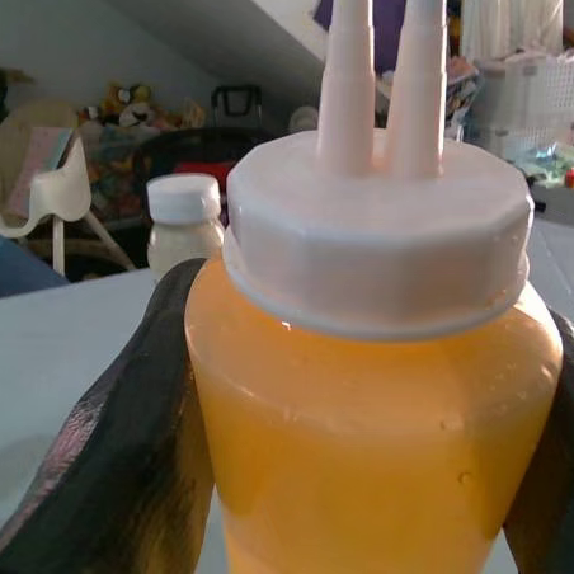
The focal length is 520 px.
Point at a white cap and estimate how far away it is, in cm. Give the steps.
Position in the image: (179, 198)
Edges: (149, 199), (219, 199)
Apparent size = 219 - 149 = 70 px
Real size ≈ 4.0 cm
Distance = focal length · real size / apparent size = 520 · 4.0 / 70 = 29.7 cm
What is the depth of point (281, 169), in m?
0.064
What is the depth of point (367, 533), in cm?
6.4
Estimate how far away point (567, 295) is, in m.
0.478
